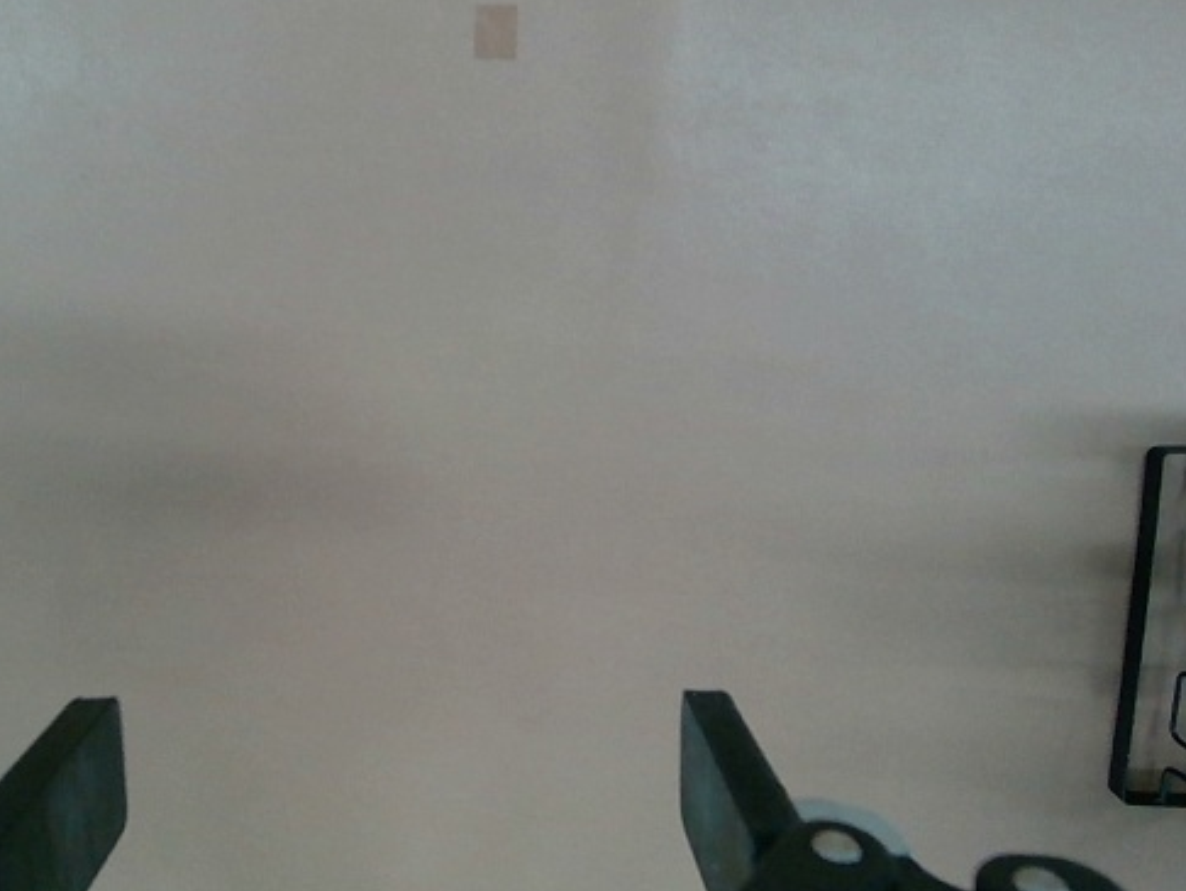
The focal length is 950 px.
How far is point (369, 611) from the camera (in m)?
0.585
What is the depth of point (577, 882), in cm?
60.8
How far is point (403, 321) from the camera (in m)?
0.558
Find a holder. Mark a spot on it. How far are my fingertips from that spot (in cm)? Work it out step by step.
Where the fingertips would meet: at (407, 712), depth ~ 16.4 cm
Holder: at (1148, 635), depth ~ 57.8 cm
Ahead = object depth - fingertip depth = 57.8 - 16.4 = 41.4 cm
Right of the fingertips ~ 43.1 cm
Down from the fingertips ~ 11.1 cm
Distance = sqrt(ahead**2 + right**2 + down**2) = sqrt(41.4**2 + 43.1**2 + 11.1**2) = 60.8 cm
